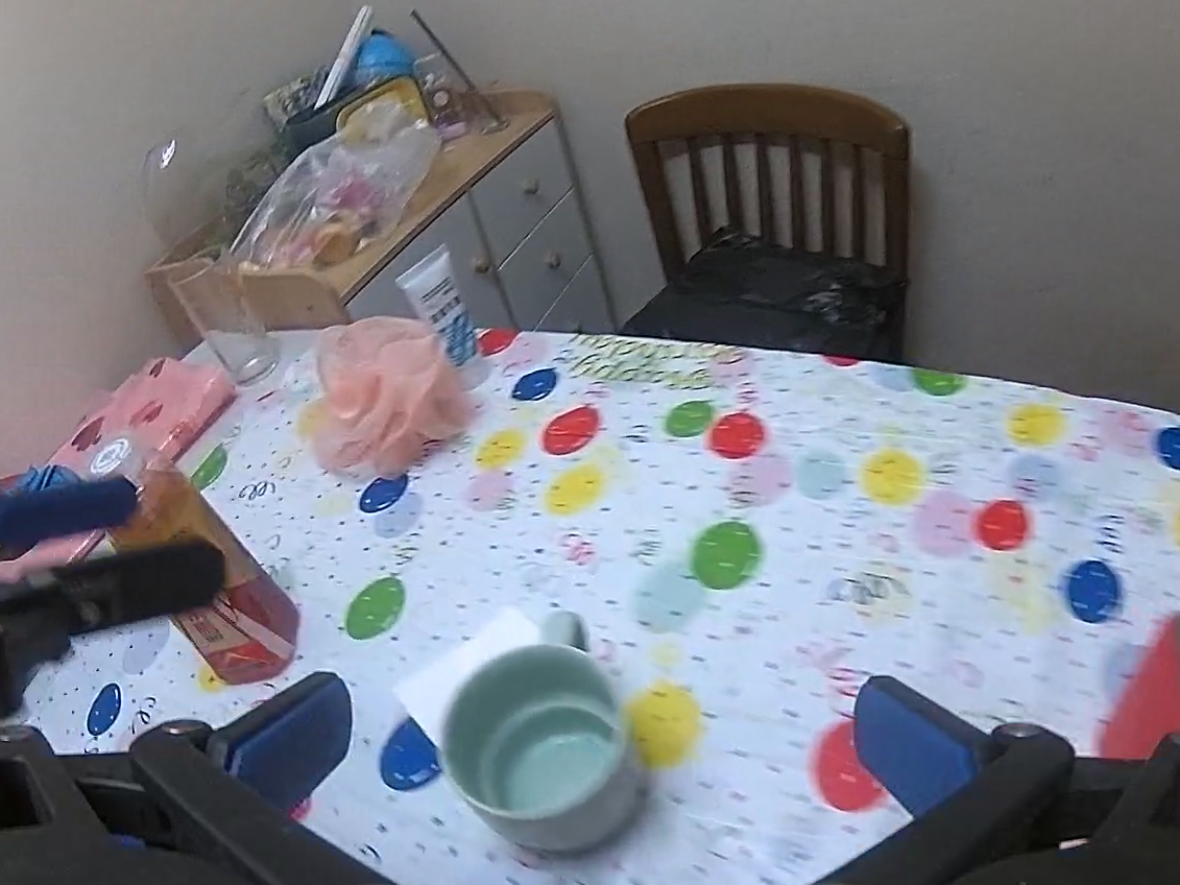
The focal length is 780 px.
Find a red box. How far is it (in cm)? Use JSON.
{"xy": [1145, 702], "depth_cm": 26.7}
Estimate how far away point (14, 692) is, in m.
0.12
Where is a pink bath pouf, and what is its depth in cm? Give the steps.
Position in the image: (388, 400)
Edge pixels: (384, 477), (400, 318)
Size in pixels = √((400 − 384)² + (477 − 318)²) = 160 px
Real size ≈ 12.7 cm
Distance = focal length × real size / size in pixels = 780 × 12.7 / 160 = 61.9 cm
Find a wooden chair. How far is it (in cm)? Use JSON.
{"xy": [769, 207], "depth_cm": 117.6}
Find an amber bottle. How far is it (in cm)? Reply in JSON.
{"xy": [247, 624], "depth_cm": 45.9}
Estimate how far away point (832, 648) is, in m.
0.41
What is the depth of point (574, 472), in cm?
56.1
